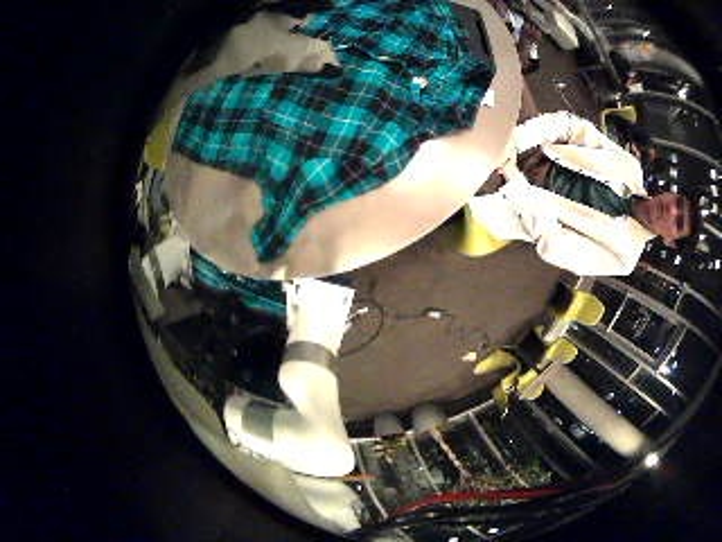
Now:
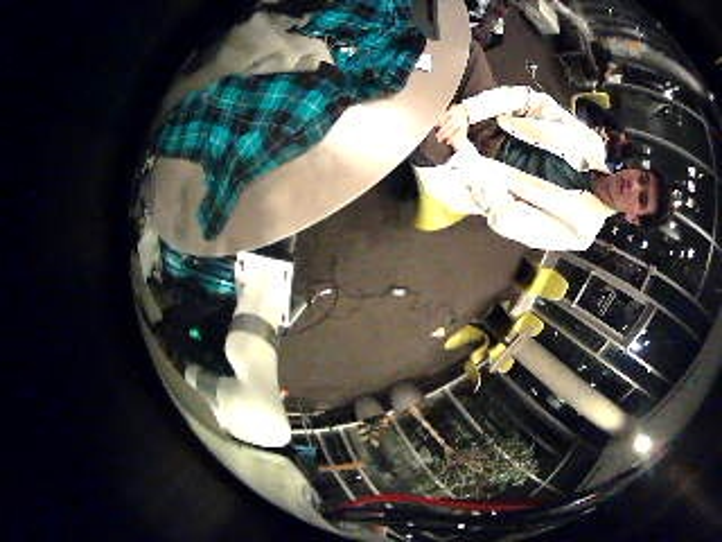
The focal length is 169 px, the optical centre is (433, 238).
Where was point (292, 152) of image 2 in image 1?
[370, 184]
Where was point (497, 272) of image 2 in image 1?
[533, 296]
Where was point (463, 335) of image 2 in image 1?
[494, 360]
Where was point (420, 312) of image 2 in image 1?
[454, 336]
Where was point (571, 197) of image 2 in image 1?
[616, 224]
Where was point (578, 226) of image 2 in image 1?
[622, 253]
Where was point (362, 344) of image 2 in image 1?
[392, 363]
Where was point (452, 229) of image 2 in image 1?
[494, 253]
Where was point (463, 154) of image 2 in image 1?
[514, 183]
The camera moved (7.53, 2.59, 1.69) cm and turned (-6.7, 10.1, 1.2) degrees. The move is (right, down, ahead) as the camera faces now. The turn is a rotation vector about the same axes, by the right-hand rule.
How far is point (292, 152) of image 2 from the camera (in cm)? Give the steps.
Match in image 1: (370, 184)
Lens distortion: too large to triangulate
Depth ≈ 17.9 cm
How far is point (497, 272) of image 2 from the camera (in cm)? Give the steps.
Match in image 1: (533, 296)
Lens distortion: too large to triangulate
Depth ≈ 215.4 cm
